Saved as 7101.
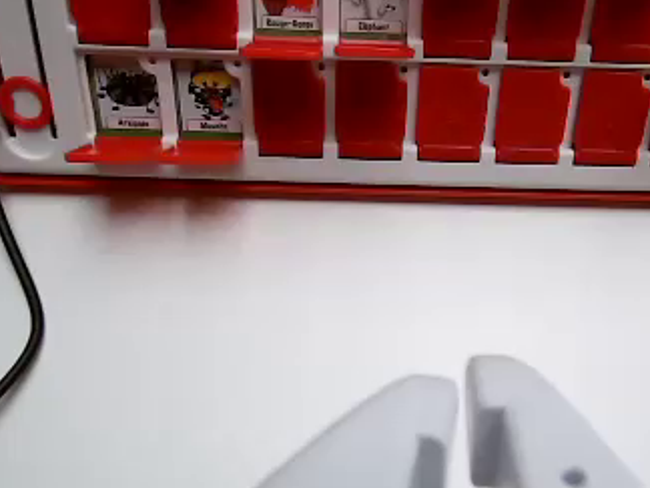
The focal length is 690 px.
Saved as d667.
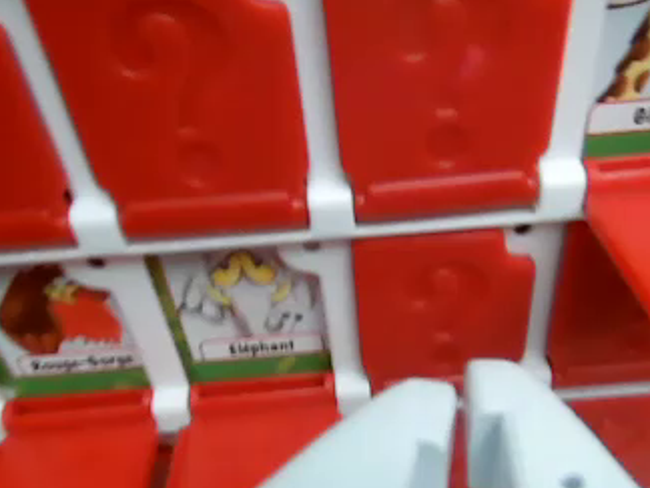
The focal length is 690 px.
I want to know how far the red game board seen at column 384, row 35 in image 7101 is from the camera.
roughly 26.7 centimetres
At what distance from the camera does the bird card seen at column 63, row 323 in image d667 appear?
roughly 11.7 centimetres
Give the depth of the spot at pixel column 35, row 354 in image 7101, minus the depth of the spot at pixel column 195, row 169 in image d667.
17.7 centimetres
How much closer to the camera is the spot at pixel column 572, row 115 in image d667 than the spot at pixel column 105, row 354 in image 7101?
17.8 centimetres
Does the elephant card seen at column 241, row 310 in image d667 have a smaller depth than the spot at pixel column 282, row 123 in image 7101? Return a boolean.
true
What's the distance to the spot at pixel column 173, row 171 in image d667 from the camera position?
roughly 9.0 centimetres
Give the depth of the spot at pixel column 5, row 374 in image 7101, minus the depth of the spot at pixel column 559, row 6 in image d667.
18.5 centimetres
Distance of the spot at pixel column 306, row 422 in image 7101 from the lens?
roughly 25.1 centimetres
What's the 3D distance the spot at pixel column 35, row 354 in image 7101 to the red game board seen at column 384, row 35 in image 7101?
roughly 17.6 centimetres
